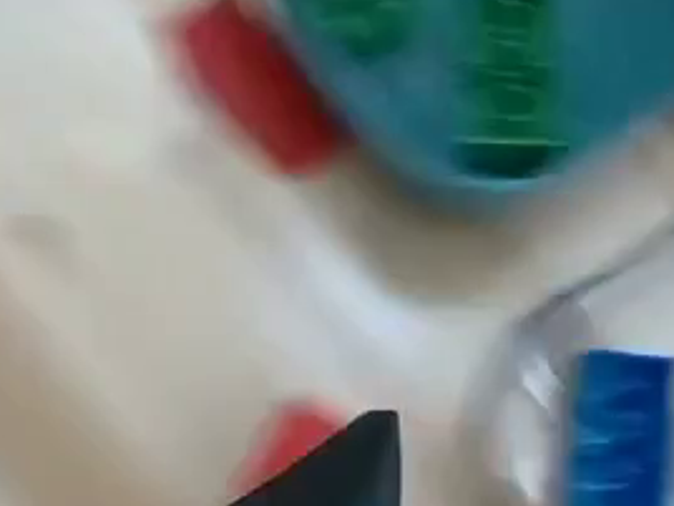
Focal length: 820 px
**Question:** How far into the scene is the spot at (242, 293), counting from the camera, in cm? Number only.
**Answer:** 29.4

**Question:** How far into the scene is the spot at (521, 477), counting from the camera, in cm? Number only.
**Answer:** 27.4

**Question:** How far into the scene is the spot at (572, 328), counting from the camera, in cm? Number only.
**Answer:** 28.7

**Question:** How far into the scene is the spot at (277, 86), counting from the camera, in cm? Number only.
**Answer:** 30.5

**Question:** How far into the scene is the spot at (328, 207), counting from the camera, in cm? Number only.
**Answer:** 30.1

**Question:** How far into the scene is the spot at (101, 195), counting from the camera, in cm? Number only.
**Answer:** 30.5

